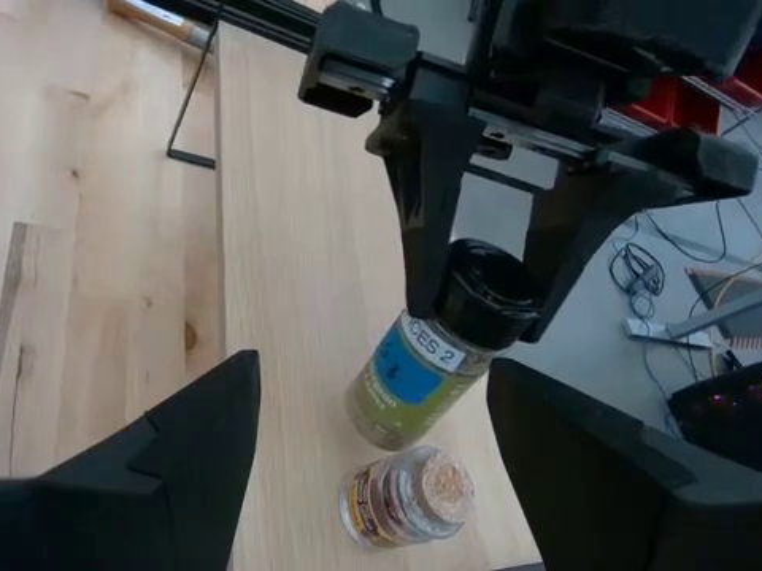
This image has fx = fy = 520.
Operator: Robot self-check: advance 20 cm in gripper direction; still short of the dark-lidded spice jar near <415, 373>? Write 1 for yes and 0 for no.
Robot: 0
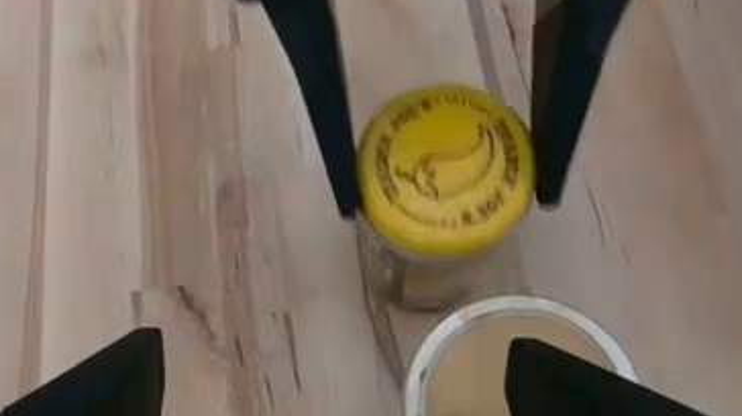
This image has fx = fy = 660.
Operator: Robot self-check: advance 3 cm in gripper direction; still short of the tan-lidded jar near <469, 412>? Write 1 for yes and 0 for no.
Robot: 1
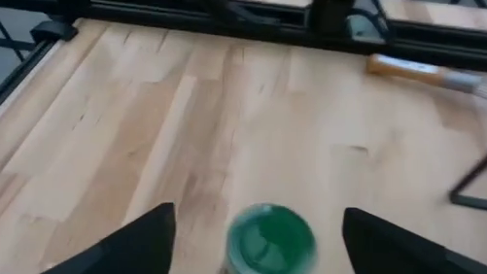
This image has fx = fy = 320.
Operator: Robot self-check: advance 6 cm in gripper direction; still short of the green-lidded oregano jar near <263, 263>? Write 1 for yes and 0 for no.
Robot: 0
